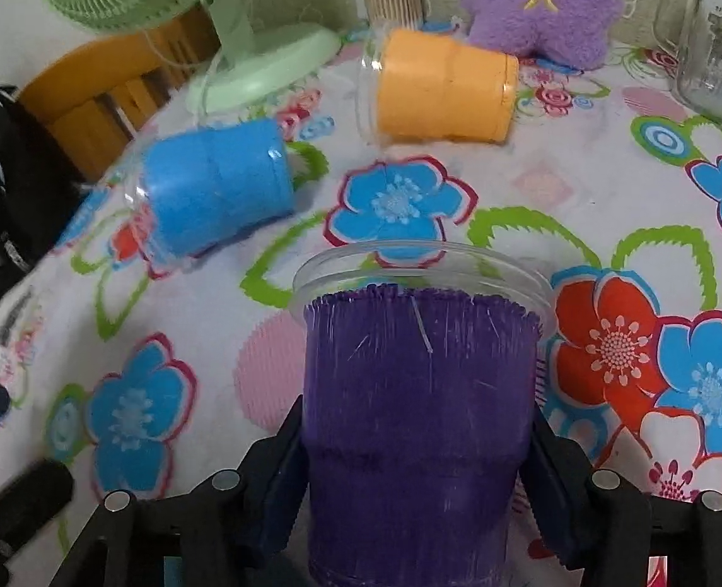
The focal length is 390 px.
Is the surface at column 144, row 378 further away from the camera than the surface at column 671, row 386? Return JSON.
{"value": true}
Please give distance of the purple cup @ column 418, row 442 from the surface at column 106, row 146. Report lengths in m. Return JSON.
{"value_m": 0.843}
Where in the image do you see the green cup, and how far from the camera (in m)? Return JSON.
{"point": null, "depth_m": null}
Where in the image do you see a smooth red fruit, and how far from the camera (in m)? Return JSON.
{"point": null, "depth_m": null}
